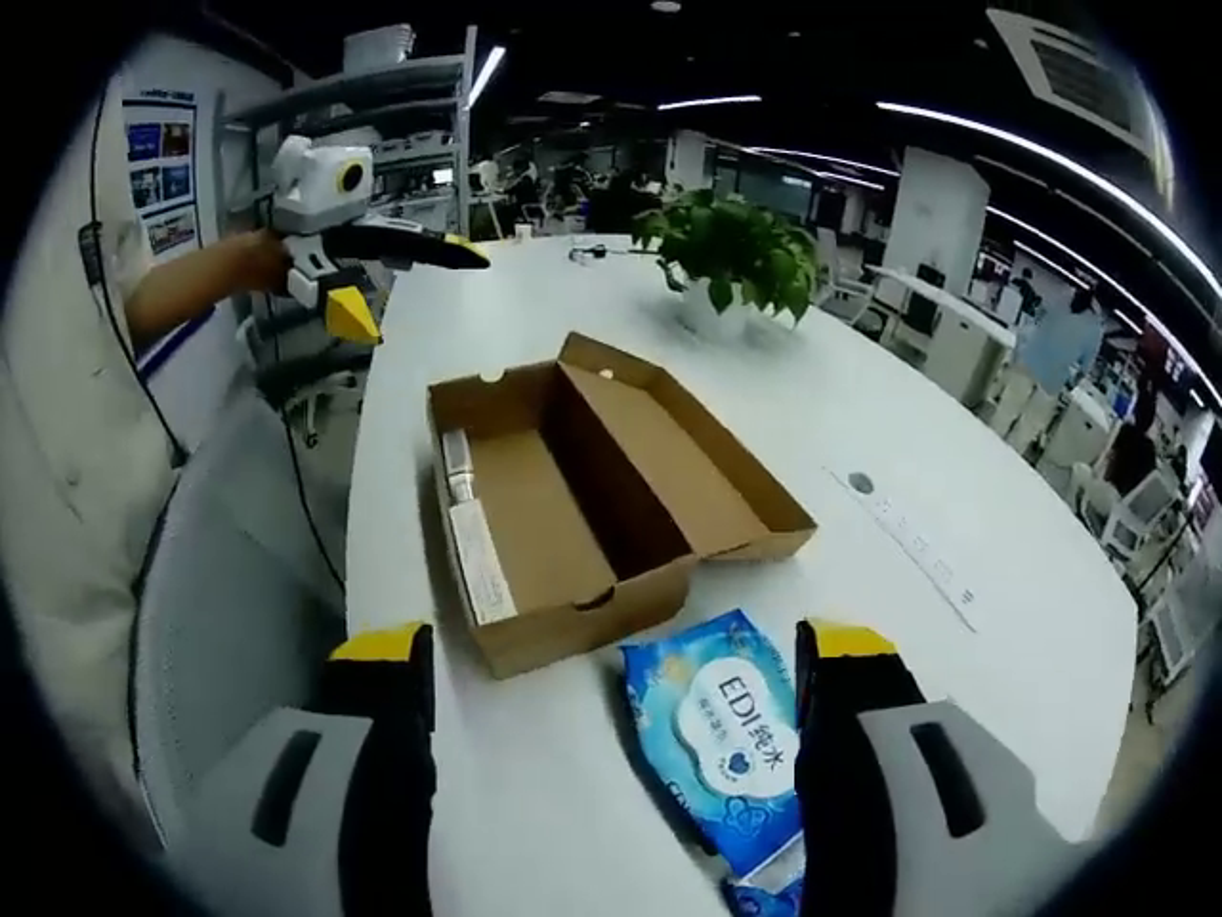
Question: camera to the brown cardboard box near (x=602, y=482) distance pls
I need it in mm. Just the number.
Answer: 381

